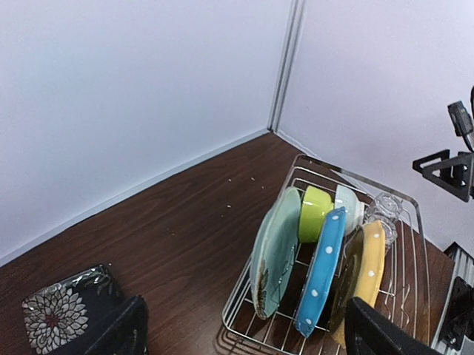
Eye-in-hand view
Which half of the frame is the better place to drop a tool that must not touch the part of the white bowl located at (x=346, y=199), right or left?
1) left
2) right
1
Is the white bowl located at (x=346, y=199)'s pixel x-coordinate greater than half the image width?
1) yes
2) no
1
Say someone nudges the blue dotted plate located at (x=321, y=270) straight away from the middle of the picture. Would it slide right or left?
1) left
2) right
2
